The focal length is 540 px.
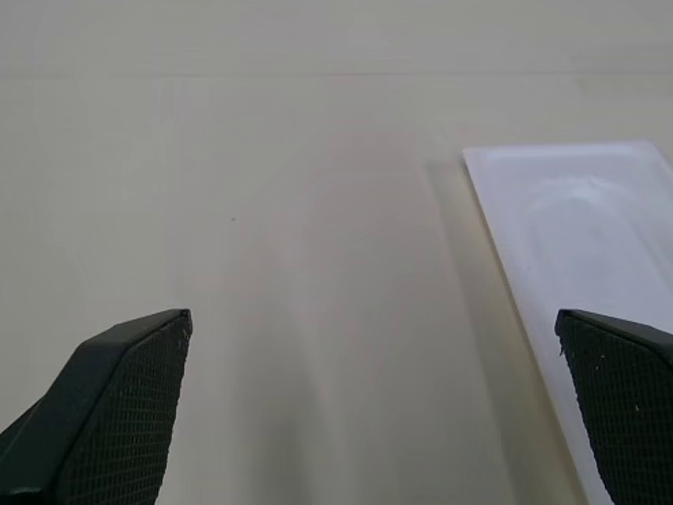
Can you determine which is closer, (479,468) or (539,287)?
(479,468)

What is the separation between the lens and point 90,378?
6.7 centimetres

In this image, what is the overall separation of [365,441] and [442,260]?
0.079 m

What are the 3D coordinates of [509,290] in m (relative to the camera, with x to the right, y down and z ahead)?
(0.063, 0.014, 0.196)

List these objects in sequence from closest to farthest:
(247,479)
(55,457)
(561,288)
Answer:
(55,457), (247,479), (561,288)

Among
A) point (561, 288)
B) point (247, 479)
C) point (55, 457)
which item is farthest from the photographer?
point (561, 288)

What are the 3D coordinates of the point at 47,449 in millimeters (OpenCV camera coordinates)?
(-32, 22, 57)

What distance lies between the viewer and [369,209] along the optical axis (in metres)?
0.226

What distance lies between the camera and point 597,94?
0.906ft

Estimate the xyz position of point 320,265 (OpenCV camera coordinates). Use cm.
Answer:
(-0.6, 0.5, 20.6)

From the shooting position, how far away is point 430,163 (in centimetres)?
24.4

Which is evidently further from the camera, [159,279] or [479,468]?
[159,279]

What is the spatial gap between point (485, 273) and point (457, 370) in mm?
44

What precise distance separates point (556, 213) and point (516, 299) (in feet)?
0.163

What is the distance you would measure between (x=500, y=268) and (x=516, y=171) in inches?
2.25

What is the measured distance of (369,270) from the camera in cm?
20.4

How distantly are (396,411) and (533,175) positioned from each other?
12.8 centimetres

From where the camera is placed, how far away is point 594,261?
0.669 feet

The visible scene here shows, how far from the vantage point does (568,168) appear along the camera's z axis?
9.40 inches

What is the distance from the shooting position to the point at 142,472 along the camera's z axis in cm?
7.5

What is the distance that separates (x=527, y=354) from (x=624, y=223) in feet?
0.258

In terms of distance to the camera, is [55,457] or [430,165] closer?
[55,457]

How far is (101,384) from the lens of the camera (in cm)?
6.6
